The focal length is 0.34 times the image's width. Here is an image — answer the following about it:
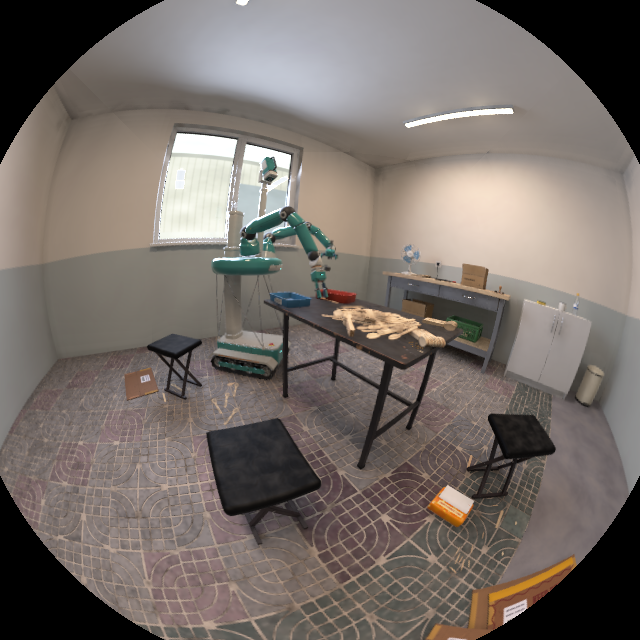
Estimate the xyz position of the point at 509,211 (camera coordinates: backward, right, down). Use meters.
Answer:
(-1.551, 2.184, -1.250)

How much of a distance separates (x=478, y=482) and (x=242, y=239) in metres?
1.905

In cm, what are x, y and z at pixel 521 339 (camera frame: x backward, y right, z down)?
(-141.1, 193.9, 18.8)

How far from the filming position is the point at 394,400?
1.339m

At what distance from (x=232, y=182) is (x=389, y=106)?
1.869 m

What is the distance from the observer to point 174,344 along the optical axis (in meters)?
1.102

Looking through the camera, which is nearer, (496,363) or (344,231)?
(496,363)

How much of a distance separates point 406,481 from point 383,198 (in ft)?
11.632

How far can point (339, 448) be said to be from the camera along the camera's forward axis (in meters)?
0.928

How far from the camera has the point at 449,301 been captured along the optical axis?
7.927 ft

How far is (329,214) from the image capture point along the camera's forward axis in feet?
8.826

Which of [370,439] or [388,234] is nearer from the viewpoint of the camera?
[370,439]

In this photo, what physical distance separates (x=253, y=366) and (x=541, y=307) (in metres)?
2.588

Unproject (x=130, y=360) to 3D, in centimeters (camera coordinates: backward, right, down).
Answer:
(-140.0, -173.9, 37.2)

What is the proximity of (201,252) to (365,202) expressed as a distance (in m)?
2.543

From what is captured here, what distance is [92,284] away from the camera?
1.200 m

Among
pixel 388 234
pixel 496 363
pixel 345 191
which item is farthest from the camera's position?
pixel 388 234

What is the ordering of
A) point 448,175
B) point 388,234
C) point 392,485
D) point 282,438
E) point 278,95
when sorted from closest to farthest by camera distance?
point 282,438
point 392,485
point 278,95
point 448,175
point 388,234

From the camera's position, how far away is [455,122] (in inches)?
47.97

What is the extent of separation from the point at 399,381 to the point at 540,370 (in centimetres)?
152.4

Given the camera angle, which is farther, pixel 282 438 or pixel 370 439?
pixel 370 439

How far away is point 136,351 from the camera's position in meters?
1.576

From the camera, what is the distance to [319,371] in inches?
66.47
